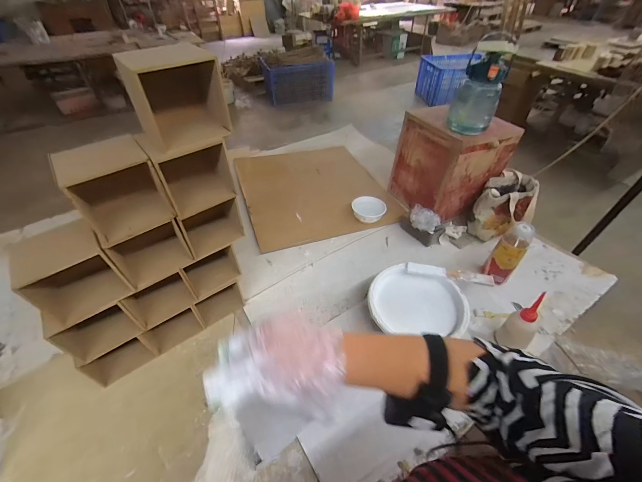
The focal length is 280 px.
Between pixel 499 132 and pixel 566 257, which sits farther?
pixel 566 257

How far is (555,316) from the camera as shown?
0.716m

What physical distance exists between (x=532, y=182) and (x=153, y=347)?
3.766ft

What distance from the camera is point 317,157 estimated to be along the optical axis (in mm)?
1335

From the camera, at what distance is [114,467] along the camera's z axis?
1.691 feet

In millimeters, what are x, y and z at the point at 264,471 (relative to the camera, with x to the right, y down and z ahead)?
(-103, 415, 510)

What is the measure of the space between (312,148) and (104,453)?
1231 mm

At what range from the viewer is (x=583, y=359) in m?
1.234

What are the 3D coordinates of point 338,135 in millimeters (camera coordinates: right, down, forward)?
(90, -549, 1467)

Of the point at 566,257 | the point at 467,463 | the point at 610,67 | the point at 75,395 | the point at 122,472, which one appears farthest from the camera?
the point at 610,67

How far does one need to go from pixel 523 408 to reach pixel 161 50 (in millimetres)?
591

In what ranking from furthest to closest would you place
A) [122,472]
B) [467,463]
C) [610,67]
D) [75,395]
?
[610,67], [75,395], [122,472], [467,463]

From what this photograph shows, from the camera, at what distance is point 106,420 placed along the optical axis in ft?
1.863

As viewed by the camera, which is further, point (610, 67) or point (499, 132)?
point (610, 67)

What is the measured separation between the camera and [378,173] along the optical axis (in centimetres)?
118.9

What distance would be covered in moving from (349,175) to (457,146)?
1.793 ft

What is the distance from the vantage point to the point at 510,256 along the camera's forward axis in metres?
0.736

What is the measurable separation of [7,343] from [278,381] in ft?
2.795

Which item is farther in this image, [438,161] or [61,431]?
[438,161]

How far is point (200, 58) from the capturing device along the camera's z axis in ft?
1.280

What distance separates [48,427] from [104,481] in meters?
0.174

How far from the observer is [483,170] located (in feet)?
2.859

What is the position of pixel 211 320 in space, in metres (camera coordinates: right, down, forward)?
(-0.275, 0.199, 0.711)
